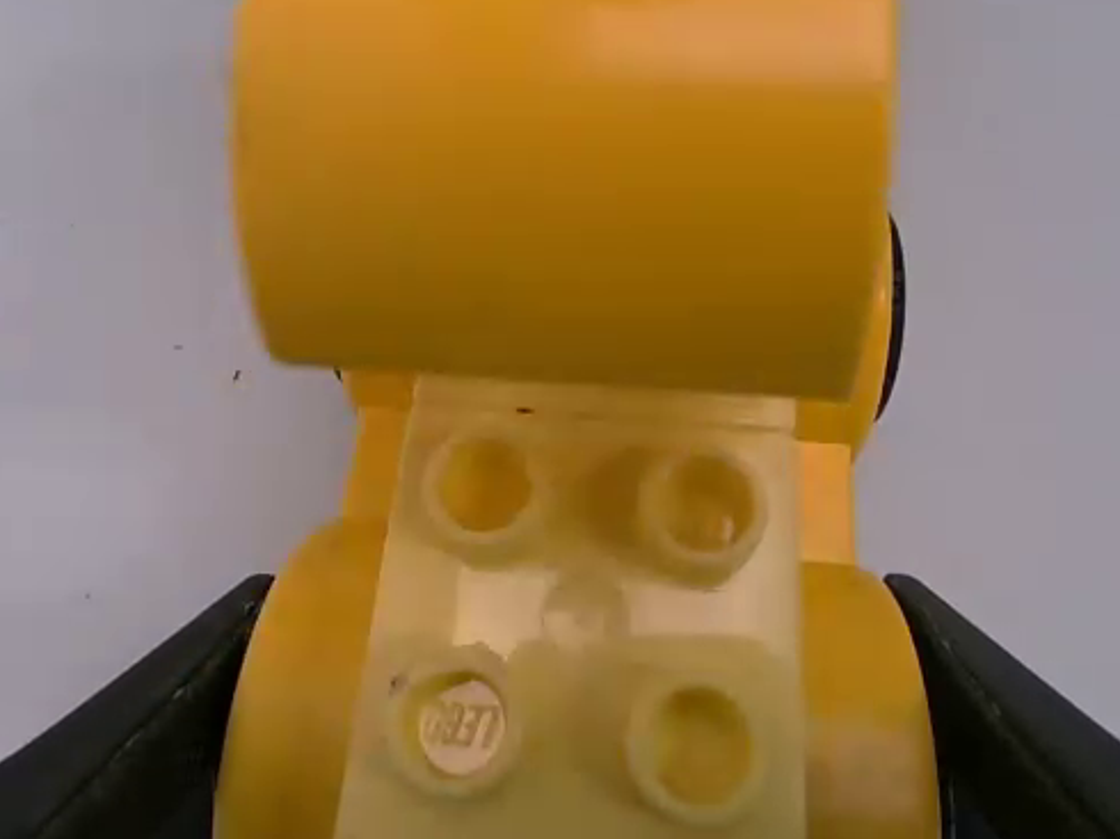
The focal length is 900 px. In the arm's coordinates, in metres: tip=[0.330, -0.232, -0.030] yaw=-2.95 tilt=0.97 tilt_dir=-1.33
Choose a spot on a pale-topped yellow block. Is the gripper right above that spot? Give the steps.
Pale-topped yellow block: pixel (577, 611)
Spot straight below the gripper: (568, 629)
Offset right in the image ≈ 0.003 m
Offset up in the image ≈ -0.004 m
Image right, in the arm's axes = (cos(yaw), sin(yaw)) = (cos(-2.95), sin(-2.95)) = (-0.982, -0.190)
Image up, in the arm's axes = (-sin(yaw), cos(yaw)) = (0.190, -0.982)
Move = offset right × image right + offset up × image up = 0.003 × (-0.982, -0.190) + (-0.004) × (0.190, -0.982) = (-0.004, 0.003) m
Goal = tip + move = (0.330, -0.232) + (-0.004, 0.003) = (0.326, -0.229) m
Length of the move = √((-0.004)² + 0.003²) = 0.005 m
Lined up (within 0.02 m)? 0.005 < 0.02, so yes
